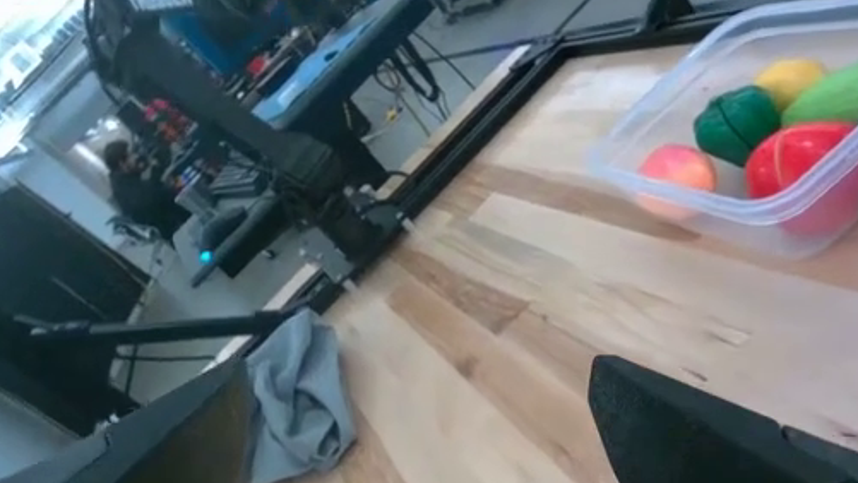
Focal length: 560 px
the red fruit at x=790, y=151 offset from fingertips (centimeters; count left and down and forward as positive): -22.6, -1.6, +21.9
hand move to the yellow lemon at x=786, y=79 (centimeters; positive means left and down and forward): -27.0, -5.3, +29.8
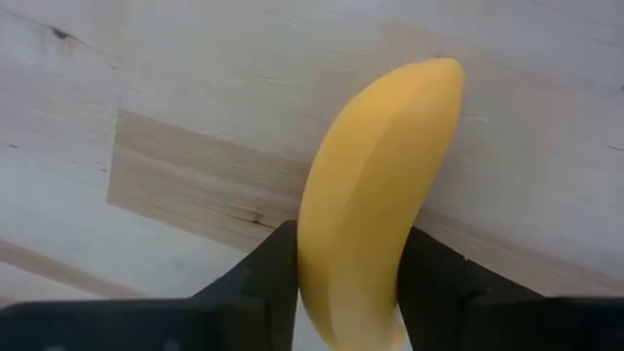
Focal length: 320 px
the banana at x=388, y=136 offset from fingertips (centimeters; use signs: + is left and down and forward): -0.7, -3.8, -2.2
